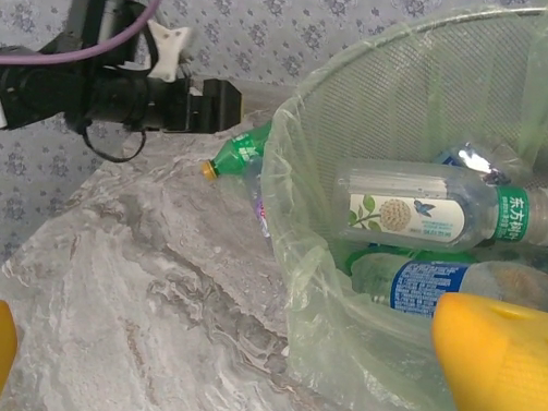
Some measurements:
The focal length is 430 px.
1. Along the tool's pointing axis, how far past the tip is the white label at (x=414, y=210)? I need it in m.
0.187 meters
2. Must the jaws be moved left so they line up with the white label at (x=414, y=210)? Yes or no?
no
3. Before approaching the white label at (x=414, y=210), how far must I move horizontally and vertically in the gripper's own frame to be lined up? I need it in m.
0.139 meters to the right, 0.092 meters down
